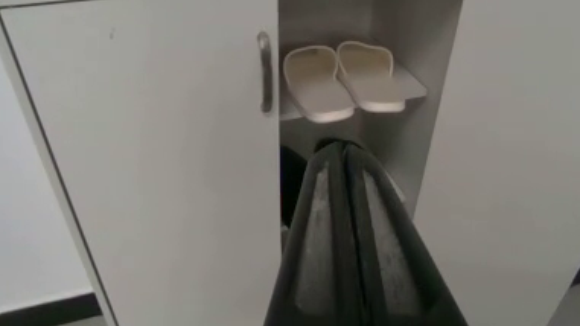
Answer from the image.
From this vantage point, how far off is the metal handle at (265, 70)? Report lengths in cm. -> 49.0 cm
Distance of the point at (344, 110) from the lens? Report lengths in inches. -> 23.7 in
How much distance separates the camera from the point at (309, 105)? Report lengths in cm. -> 60.7 cm
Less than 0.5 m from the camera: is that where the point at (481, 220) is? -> No
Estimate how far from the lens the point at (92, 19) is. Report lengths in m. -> 0.413 m
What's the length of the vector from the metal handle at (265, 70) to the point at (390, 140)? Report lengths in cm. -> 34.4 cm
